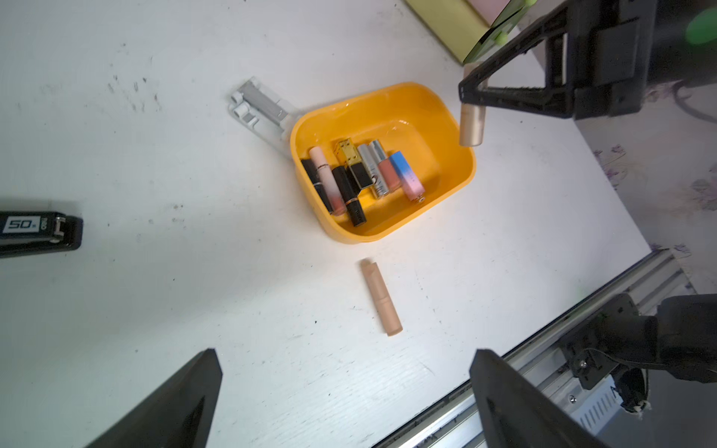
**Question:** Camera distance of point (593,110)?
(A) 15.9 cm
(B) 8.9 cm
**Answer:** (A)

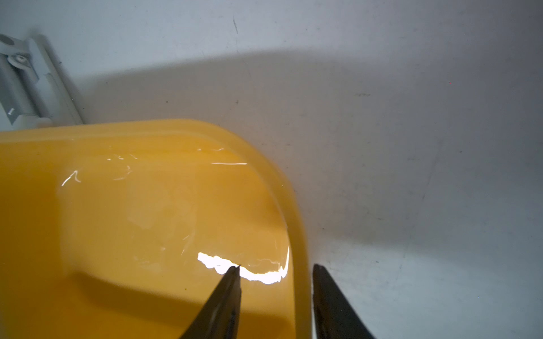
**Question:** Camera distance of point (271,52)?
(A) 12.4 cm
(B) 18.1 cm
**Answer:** (A)

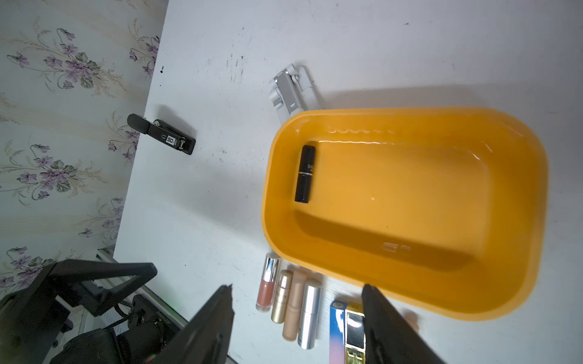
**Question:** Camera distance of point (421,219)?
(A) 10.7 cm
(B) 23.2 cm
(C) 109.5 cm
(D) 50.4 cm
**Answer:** (B)

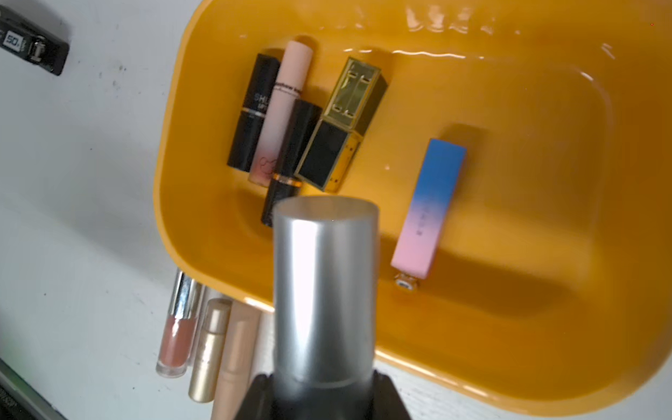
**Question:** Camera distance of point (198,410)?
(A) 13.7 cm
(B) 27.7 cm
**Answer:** (B)

